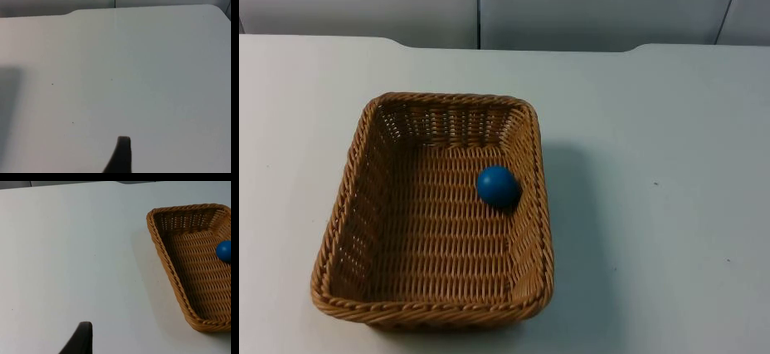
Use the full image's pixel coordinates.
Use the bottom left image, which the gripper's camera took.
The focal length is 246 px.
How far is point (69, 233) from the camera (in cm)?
59.7
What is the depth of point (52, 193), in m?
0.715
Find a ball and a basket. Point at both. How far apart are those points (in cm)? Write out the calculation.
Ball: at (224, 251), depth ≈ 50.2 cm
Basket: at (191, 267), depth ≈ 51.2 cm
Gap across the image ≈ 7.1 cm
Depth gap = 51.2 − 50.2 = 1.0 cm
Straight-line distance = √(gap across the image² + depth gap²) = √(7.1² + 1.0²) = 7.2 cm
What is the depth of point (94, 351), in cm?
40.4
